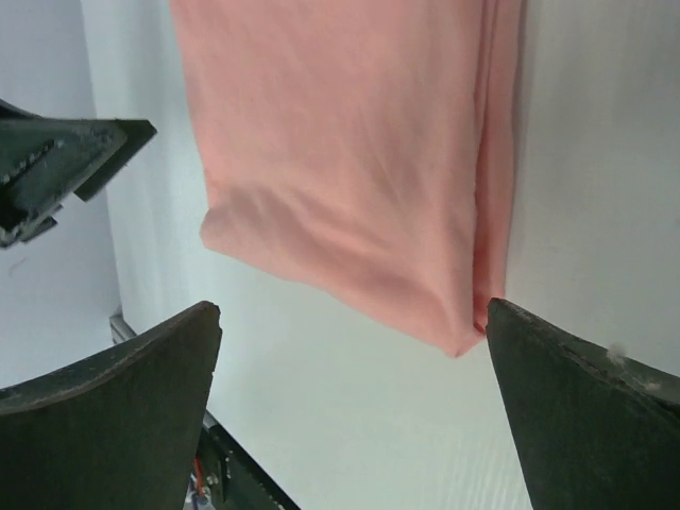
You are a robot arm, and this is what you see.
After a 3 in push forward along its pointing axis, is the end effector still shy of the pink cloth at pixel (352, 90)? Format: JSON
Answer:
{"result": true}
